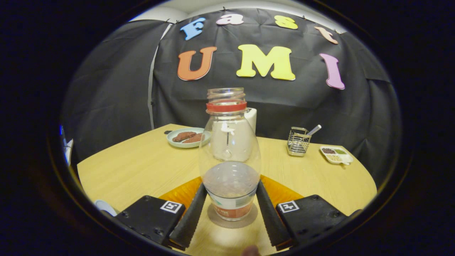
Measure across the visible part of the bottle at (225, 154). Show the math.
True span ≈ 5.3 cm
Edge pixels: (199, 156), (259, 152)
Span in the image = √((259 - 199)² + (156 - 152)²) = 60 px
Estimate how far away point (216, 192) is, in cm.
9.5
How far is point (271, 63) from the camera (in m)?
0.54
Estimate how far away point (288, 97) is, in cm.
55.9
